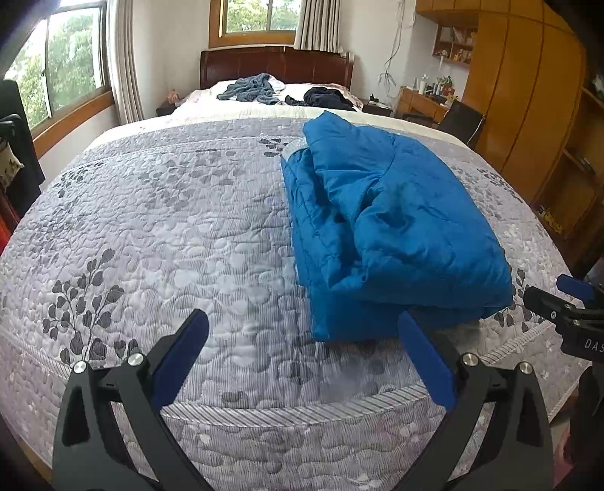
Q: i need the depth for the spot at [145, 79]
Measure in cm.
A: ~145.3 centimetres
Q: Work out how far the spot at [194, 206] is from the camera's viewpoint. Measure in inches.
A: ~11.6 inches
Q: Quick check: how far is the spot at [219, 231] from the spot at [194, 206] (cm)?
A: ~6.8 centimetres
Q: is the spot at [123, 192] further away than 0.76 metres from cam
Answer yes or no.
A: No
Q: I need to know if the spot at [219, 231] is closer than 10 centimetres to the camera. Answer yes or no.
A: No
